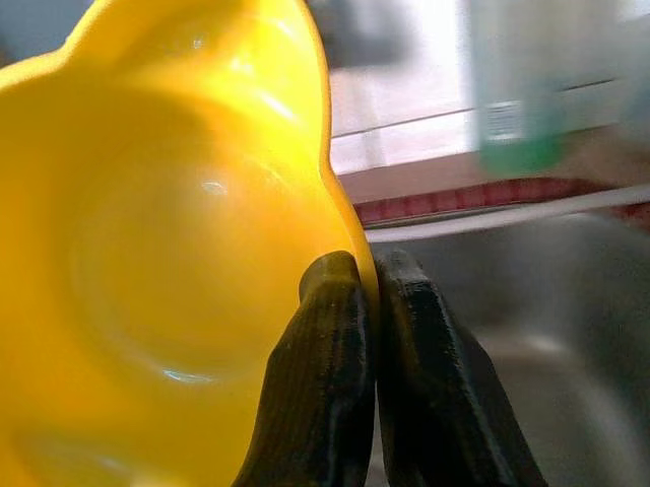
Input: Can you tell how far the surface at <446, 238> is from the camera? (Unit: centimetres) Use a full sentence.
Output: The z-distance from the camera to the surface at <446, 238> is 29.6 centimetres.
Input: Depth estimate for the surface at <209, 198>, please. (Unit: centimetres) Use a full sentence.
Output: The estimated depth of the surface at <209, 198> from the camera is 13.1 centimetres.
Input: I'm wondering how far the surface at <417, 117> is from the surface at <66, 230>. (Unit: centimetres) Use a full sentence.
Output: The surface at <66, 230> and the surface at <417, 117> sit about 29.2 centimetres from each other.
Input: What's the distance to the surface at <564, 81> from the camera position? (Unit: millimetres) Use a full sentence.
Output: The distance from the camera to the surface at <564, 81> is 264 millimetres.
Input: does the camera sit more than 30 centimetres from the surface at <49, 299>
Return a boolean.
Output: False
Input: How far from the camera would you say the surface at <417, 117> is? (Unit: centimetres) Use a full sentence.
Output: The depth of the surface at <417, 117> is 35.0 centimetres.
